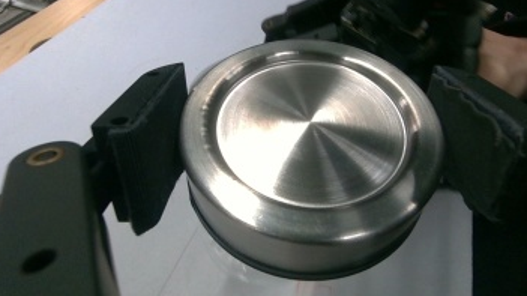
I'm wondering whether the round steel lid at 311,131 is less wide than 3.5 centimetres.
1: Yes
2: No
2
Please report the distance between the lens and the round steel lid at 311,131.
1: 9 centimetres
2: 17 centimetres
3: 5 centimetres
1
